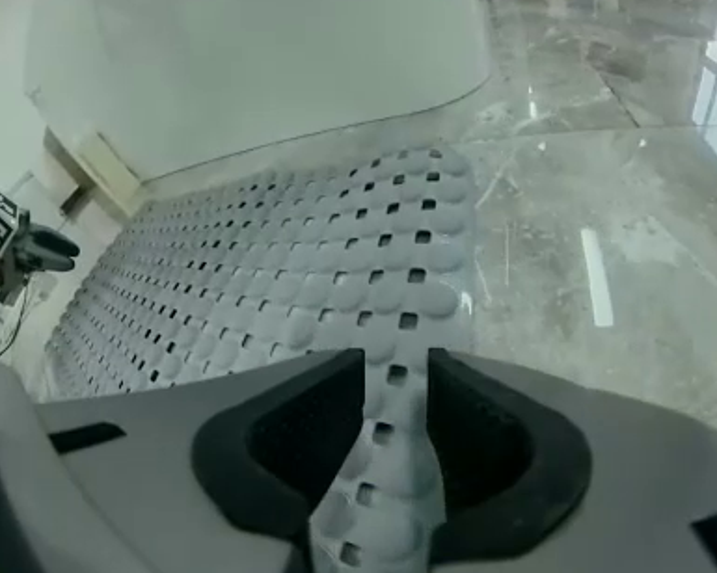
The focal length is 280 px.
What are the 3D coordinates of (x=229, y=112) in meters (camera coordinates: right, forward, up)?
(-0.200, 0.351, 0.244)

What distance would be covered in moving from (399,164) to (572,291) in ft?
0.48

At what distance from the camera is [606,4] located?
251mm

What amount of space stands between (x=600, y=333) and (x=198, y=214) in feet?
1.17

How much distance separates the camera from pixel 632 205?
4.48 inches

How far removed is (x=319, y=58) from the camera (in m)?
0.24

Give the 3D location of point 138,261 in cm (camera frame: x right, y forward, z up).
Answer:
(-25.5, 29.4, 1.6)

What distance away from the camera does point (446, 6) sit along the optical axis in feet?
0.55

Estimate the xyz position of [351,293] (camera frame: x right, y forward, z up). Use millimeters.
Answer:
(-4, 154, -4)

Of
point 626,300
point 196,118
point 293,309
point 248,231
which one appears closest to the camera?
point 626,300

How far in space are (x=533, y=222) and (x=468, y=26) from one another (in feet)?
0.76

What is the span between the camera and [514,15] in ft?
1.14

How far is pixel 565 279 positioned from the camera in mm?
120

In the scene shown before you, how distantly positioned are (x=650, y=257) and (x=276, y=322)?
206 mm

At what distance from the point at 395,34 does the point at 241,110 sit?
9.98 inches

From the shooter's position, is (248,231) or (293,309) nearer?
(293,309)

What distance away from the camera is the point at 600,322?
0.10 meters

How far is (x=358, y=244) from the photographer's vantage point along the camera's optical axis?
163 mm

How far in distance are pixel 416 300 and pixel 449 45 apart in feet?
0.84

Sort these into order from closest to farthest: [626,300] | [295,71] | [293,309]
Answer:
[626,300] → [293,309] → [295,71]

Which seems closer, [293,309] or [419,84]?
[293,309]

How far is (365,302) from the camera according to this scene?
0.491ft

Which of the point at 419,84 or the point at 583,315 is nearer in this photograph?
the point at 583,315
